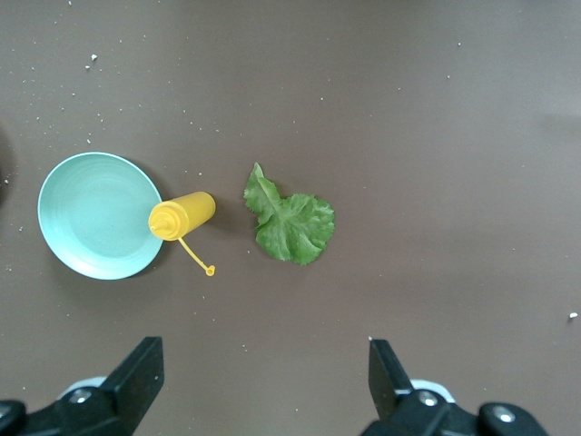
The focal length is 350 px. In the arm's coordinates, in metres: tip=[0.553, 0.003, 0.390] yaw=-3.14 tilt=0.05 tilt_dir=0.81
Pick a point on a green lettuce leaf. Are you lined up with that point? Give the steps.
Green lettuce leaf: pixel (295, 229)
Spot straight below the gripper: (292, 220)
Offset right in the image ≈ 0.004 m
Offset up in the image ≈ -0.014 m
Image right, in the arm's axes = (cos(yaw), sin(yaw)) = (cos(-3.14), sin(-3.14)) = (-1.000, -0.002)
Image up, in the arm's axes = (-sin(yaw), cos(yaw)) = (0.002, -1.000)
Move = offset right · image right + offset up · image up = 0.004 · (-1.000, -0.002) + (-0.014) · (0.002, -1.000) = (-0.004, 0.014) m
Goal = tip + move = (0.553, 0.003) + (-0.004, 0.014) = (0.549, 0.017) m
Length of the move = √((-0.004)² + 0.014²) = 0.015 m
Lined up (within 0.02 m)? 0.015 < 0.02, so yes
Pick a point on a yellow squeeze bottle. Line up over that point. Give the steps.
Yellow squeeze bottle: pixel (176, 217)
Spot straight below the gripper: (292, 220)
Offset right in the image ≈ -0.130 m
Offset up in the image ≈ 0.026 m
Image right, in the arm's axes = (cos(yaw), sin(yaw)) = (cos(-3.14), sin(-3.14)) = (-1.000, -0.002)
Image up, in the arm's axes = (-sin(yaw), cos(yaw)) = (0.002, -1.000)
Move = offset right · image right + offset up · image up = -0.130 · (-1.000, -0.002) + 0.026 · (0.002, -1.000) = (0.130, -0.026) m
Goal = tip + move = (0.553, 0.003) + (0.130, -0.026) = (0.683, -0.023) m
Length of the move = √(0.130² + (-0.026)²) = 0.133 m
Lined up before moving (within 0.02 m)? 0.133 ≥ 0.02, so no
